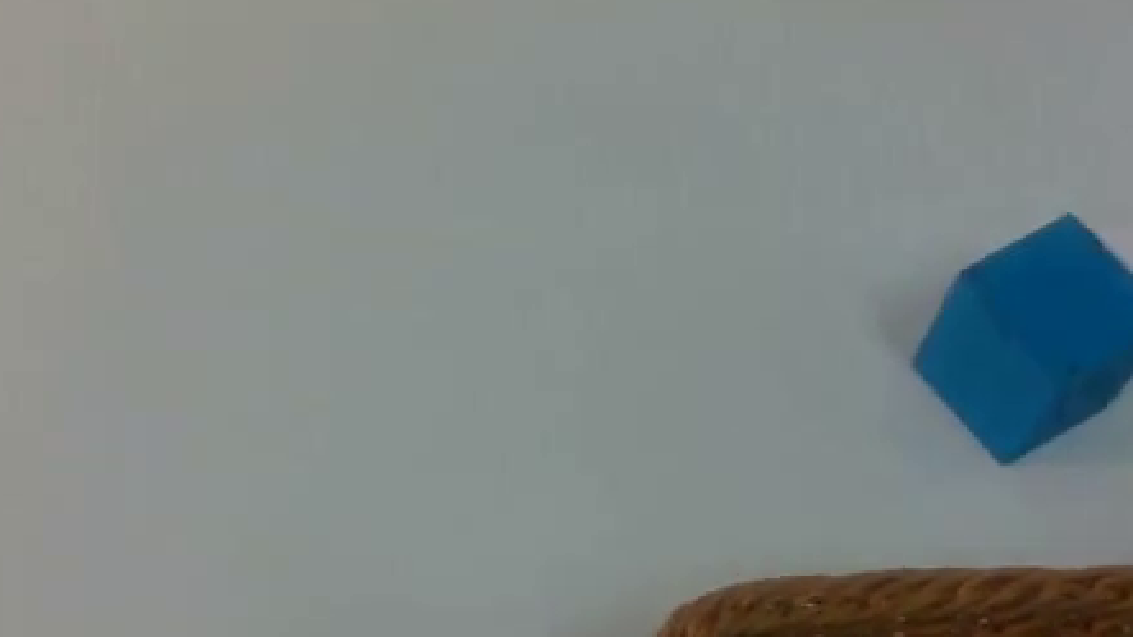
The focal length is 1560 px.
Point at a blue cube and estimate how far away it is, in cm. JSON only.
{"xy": [1049, 323], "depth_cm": 48.0}
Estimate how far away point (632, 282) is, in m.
0.54
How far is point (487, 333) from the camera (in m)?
0.52
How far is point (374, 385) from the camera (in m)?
0.51
